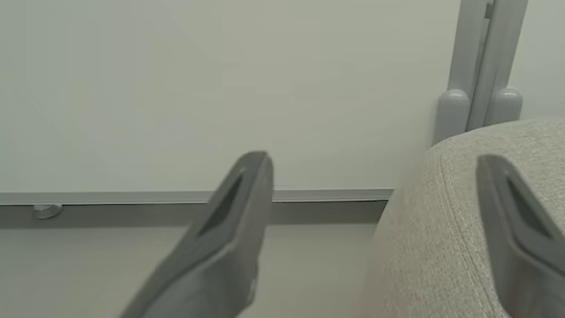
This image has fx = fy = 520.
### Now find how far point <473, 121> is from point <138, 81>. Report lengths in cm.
41.7

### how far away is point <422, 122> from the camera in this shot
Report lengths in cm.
64.8

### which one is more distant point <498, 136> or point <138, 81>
point <138, 81>

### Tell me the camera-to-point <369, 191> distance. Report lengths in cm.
71.3

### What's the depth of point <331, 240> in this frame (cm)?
73.8

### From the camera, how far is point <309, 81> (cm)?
62.1

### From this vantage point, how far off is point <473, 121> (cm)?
64.0

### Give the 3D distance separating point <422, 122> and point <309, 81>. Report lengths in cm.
15.8

